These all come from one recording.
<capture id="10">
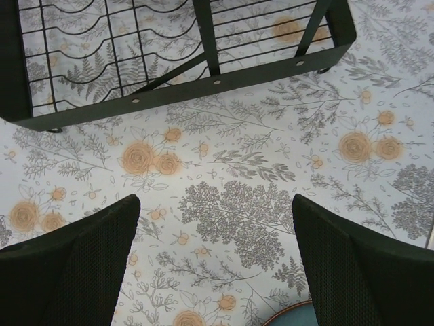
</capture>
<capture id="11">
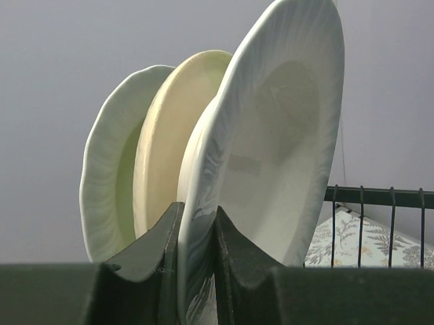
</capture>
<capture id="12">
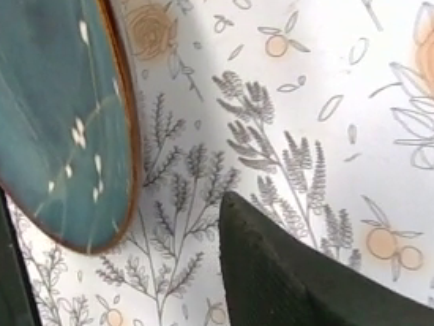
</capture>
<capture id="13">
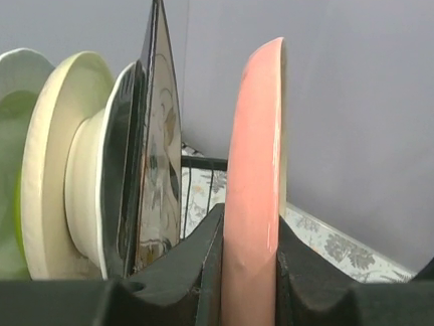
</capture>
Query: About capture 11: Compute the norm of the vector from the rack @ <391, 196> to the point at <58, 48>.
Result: 39.3 centimeters
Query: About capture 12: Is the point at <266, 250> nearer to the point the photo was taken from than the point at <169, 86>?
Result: yes
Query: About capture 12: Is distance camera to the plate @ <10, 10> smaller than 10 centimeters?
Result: no
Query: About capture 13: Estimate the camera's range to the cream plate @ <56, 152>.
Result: 25.1 centimeters
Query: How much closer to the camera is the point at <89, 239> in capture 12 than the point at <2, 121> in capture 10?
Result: 10.7 centimeters
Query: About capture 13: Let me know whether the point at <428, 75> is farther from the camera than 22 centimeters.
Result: yes
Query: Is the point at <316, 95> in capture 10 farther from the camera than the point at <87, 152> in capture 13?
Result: yes
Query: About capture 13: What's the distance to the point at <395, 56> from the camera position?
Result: 52.5 centimeters
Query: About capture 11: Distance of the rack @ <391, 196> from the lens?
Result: 29.6 centimeters
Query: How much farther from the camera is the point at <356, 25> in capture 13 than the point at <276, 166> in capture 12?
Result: 26.8 centimeters
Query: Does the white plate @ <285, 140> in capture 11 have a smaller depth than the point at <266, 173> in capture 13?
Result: no
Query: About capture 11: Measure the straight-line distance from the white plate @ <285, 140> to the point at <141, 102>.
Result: 10.6 centimeters
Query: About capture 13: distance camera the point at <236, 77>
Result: 70.9 centimeters
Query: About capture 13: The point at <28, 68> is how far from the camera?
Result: 28.3 centimeters
